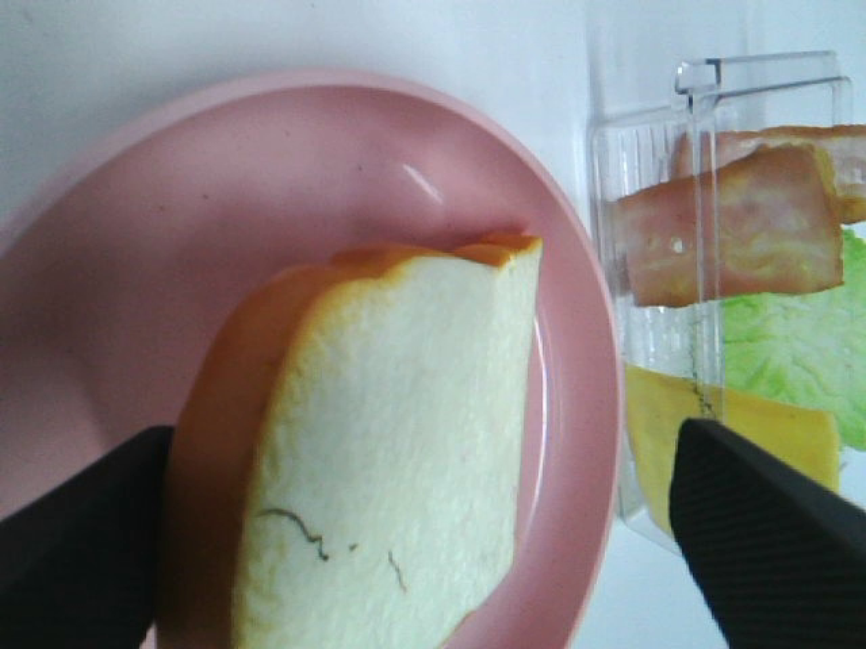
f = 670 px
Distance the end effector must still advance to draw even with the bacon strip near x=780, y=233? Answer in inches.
3.9 in

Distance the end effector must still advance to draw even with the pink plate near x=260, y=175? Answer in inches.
2.3 in

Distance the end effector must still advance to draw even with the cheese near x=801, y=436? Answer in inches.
3.7 in

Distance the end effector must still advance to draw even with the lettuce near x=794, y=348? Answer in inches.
8.0 in

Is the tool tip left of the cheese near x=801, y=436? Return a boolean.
true

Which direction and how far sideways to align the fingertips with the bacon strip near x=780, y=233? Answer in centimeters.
11.0 cm right

